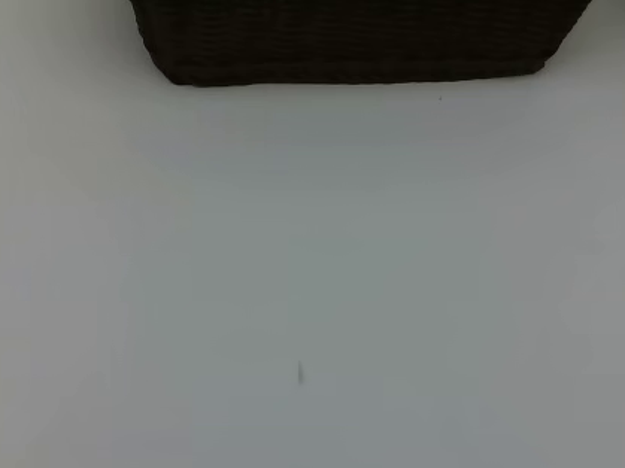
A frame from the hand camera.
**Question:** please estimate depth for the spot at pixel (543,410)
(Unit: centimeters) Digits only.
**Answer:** 42

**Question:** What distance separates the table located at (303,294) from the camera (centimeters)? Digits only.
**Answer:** 45

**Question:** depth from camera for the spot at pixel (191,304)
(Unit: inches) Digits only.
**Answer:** 18

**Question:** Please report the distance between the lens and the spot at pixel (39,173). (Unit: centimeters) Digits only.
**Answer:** 49

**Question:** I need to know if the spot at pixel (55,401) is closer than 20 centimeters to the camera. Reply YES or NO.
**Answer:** NO

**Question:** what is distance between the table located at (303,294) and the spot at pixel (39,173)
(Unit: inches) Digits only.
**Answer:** 6

